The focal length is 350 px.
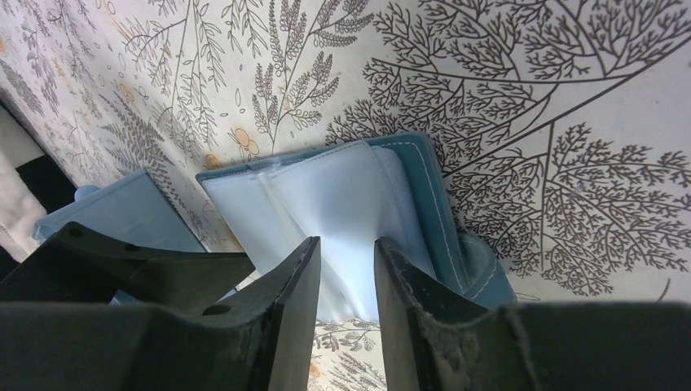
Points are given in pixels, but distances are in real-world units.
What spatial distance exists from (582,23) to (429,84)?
39mm

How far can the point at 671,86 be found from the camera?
0.242ft

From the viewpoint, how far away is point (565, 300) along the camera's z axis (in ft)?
0.39

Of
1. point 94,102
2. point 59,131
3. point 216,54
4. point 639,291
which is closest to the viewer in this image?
point 639,291

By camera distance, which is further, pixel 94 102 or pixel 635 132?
pixel 94 102

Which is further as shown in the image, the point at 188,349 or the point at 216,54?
the point at 216,54

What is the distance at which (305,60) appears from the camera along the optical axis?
0.13 metres

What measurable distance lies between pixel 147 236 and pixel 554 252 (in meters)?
0.27

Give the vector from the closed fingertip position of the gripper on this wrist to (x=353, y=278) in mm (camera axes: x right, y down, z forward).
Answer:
(3, 21, 23)

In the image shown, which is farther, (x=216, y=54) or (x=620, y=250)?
(x=216, y=54)

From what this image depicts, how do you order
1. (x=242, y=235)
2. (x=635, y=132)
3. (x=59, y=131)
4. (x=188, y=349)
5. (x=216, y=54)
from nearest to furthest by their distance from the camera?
(x=188, y=349) < (x=635, y=132) < (x=216, y=54) < (x=242, y=235) < (x=59, y=131)

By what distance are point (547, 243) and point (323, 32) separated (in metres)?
0.10

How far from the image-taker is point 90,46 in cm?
21.8

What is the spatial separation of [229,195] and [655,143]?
6.98 inches

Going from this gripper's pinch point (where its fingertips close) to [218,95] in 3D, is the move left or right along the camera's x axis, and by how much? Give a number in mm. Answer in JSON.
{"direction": "left", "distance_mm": 61}

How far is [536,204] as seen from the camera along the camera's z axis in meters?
0.10

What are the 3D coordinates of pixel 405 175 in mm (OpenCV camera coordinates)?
(20, -8, 124)

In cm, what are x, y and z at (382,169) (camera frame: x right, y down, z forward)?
(1.2, -1.1, 12.5)

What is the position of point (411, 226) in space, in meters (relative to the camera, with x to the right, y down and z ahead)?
(0.023, 0.010, 0.130)

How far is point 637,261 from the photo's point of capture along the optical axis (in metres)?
0.10

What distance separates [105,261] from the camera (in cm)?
21.4

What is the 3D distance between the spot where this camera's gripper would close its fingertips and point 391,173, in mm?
41

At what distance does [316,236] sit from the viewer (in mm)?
156

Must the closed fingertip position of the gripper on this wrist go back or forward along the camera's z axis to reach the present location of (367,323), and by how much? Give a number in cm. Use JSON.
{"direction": "forward", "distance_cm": 5.6}

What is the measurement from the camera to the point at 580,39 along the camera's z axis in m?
0.08

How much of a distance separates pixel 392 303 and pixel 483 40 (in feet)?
0.23

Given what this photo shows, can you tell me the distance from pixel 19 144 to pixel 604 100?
0.58 meters
